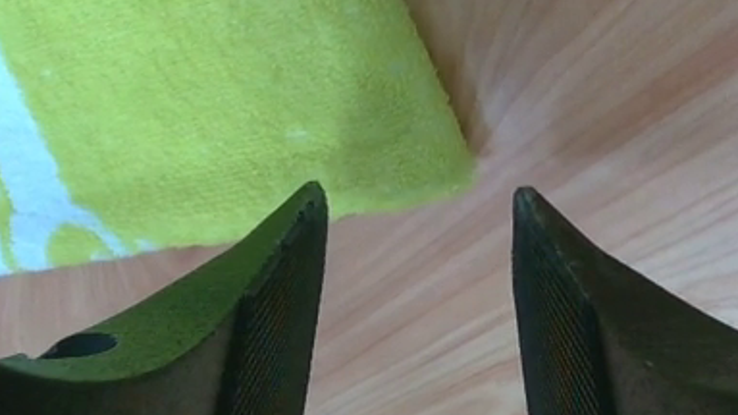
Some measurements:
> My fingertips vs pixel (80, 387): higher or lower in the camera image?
higher
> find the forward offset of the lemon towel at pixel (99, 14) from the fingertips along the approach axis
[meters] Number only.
0.033
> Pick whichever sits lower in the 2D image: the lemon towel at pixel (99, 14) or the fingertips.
the fingertips
